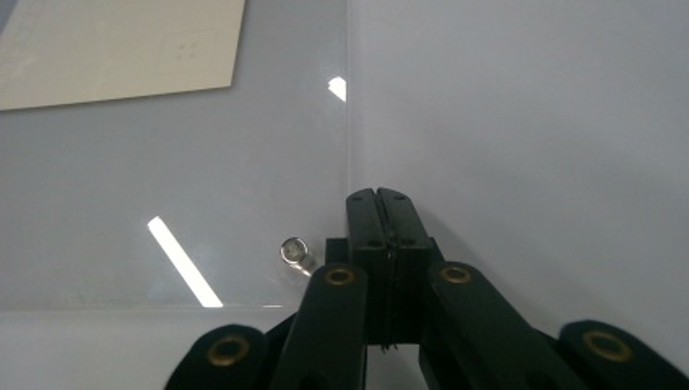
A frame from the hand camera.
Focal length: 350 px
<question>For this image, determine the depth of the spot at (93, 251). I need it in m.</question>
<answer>0.17 m.</answer>
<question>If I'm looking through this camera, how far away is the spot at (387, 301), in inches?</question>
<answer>3 in.</answer>
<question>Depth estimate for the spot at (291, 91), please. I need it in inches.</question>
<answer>7 in.</answer>
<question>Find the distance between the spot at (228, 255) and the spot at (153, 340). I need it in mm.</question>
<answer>46 mm.</answer>
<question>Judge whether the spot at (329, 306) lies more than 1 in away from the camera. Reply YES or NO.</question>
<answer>YES.</answer>
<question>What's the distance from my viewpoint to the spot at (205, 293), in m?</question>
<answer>0.15 m.</answer>
